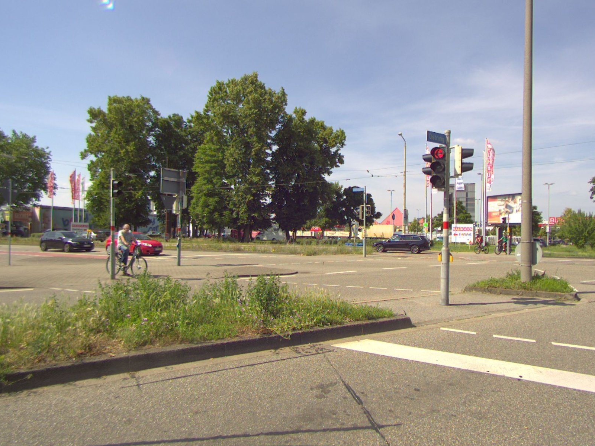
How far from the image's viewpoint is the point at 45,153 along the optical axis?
77.0 metres

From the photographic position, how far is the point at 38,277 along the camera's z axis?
11.3m

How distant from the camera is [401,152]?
3721 centimetres

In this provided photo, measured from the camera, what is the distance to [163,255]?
2131 cm

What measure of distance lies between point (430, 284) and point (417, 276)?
1.73 metres

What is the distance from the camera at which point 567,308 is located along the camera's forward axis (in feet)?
22.6

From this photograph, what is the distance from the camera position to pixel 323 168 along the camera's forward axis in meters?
51.8

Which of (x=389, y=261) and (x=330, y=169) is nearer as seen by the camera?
(x=389, y=261)

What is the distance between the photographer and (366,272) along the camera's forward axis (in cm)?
1322

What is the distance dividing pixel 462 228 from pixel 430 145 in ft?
125

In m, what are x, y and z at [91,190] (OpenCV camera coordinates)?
(-34.87, -5.27, 62.08)

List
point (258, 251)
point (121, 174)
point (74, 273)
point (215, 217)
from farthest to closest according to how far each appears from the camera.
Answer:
point (121, 174), point (215, 217), point (258, 251), point (74, 273)

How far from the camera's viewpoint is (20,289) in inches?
355

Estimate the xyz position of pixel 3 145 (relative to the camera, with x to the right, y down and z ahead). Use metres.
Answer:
(-56.87, -14.38, 70.92)

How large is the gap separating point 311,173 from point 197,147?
16.9m

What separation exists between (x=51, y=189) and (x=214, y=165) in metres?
48.3

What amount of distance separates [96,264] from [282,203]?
37777mm

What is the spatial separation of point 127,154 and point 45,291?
53.4m

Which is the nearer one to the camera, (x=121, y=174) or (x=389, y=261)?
(x=389, y=261)

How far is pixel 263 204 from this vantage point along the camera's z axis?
53930 mm

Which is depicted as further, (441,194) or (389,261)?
(389,261)

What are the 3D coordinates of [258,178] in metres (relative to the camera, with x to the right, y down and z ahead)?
(-4.87, -5.35, 45.36)

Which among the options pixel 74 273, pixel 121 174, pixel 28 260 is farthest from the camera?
pixel 121 174
